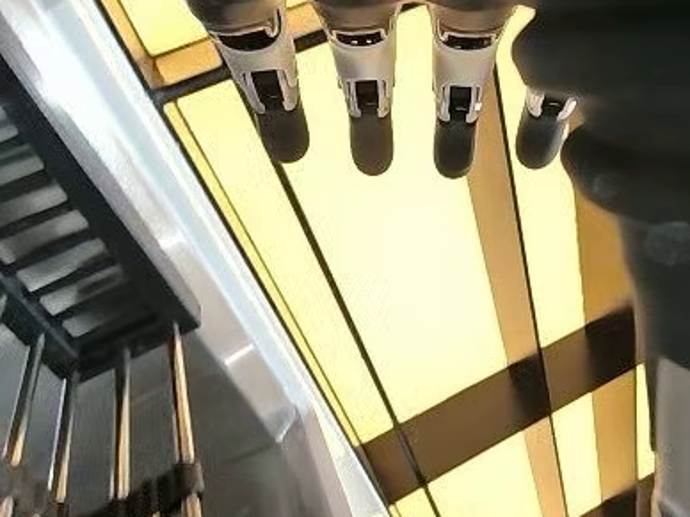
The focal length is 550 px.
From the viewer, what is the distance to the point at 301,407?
0.54 m

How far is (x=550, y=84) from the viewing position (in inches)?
2.70

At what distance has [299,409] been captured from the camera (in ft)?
1.78

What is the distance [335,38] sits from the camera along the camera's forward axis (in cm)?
14.3

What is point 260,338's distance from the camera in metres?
0.50

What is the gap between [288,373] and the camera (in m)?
0.53

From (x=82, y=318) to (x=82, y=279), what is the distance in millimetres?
26

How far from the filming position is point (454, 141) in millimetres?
182

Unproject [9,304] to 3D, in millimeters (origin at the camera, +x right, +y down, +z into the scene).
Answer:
(-193, 27, 347)

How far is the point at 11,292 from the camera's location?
1.143 ft

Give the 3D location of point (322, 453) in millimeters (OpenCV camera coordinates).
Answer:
(-19, 171, 487)

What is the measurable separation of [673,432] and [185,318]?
32.4 cm

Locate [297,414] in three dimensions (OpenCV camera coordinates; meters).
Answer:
(-0.044, 0.151, 0.540)

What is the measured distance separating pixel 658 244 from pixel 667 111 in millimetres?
17

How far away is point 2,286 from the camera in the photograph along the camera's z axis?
1.134ft

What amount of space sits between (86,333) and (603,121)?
367 mm
